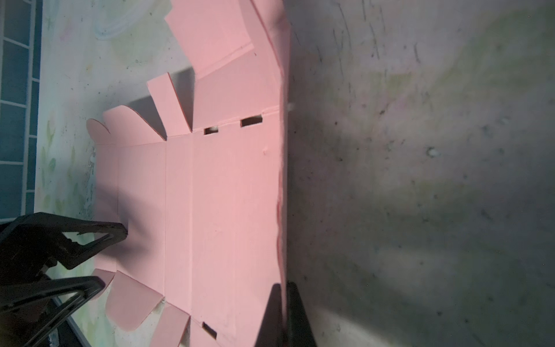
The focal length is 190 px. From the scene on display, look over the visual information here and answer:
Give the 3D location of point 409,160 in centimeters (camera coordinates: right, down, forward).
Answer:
(6.1, -1.0, 9.4)

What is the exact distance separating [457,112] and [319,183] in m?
0.07

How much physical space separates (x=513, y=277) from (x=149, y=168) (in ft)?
0.86

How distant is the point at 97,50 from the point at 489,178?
43.0cm

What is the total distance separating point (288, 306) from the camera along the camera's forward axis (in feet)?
0.26

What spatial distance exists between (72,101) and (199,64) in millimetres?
334

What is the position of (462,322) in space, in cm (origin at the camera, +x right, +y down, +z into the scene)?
(7.8, 5.7, 8.5)

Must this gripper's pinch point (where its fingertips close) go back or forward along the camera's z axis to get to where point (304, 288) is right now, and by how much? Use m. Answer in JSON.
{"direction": "forward", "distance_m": 0.026}

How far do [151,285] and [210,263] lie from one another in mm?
102

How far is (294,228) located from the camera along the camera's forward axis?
0.12 m

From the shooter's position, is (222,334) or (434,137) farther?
(222,334)

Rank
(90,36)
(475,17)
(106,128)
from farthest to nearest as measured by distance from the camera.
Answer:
(90,36), (106,128), (475,17)

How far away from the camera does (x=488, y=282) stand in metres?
0.08

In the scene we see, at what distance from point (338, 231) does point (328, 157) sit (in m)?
0.04

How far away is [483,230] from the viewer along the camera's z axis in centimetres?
8.2

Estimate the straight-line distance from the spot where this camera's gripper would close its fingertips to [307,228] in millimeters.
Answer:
38

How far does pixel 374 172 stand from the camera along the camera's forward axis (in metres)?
0.10

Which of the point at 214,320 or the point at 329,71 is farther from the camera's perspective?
the point at 214,320

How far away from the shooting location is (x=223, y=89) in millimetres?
139

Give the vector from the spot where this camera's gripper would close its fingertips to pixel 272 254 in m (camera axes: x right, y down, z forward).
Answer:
(-0.005, -0.010, 0.023)

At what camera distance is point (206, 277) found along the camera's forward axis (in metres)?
0.15

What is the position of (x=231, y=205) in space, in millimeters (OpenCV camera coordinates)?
(-35, 16, 135)

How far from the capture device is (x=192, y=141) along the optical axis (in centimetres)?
16.2

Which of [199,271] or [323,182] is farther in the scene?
[199,271]

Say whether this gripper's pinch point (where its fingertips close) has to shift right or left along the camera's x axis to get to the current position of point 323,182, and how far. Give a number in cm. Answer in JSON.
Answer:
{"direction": "right", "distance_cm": 2.5}

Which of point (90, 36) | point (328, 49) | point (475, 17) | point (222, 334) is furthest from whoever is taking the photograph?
point (90, 36)

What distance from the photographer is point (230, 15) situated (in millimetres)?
119
